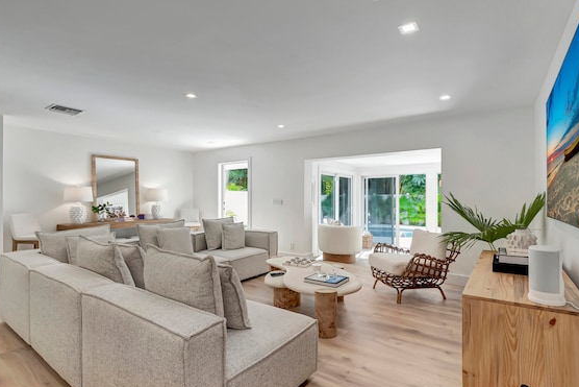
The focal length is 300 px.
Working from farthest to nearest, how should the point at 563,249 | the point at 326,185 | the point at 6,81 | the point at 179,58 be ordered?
the point at 326,185
the point at 6,81
the point at 179,58
the point at 563,249

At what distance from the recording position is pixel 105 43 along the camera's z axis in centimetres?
234

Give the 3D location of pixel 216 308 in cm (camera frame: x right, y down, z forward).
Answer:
(-37, 59, 155)

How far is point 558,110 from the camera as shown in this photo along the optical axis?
6.03 feet

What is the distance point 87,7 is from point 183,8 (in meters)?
0.57

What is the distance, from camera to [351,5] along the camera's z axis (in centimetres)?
182

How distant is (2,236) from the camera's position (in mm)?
4432

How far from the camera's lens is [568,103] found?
158 cm

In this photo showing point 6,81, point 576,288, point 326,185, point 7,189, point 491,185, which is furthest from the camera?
point 326,185

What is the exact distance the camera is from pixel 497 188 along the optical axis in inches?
149

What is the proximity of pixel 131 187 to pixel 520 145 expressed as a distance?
670 centimetres

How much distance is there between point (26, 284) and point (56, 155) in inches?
150

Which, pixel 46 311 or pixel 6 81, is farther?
pixel 6 81

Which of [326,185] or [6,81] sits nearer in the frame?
[6,81]

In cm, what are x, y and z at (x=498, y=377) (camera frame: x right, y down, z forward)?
(102, 90, 138)

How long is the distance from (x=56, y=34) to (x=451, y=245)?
175 inches

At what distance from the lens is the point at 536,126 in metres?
3.34

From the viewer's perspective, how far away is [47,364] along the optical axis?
223cm

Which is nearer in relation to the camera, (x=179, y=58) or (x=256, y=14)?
(x=256, y=14)

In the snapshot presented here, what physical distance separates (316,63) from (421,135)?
2.51 metres

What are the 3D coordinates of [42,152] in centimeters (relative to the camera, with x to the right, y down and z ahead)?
(-407, -66, 525)

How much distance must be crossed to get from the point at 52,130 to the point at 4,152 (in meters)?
0.71

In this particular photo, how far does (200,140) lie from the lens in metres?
5.99
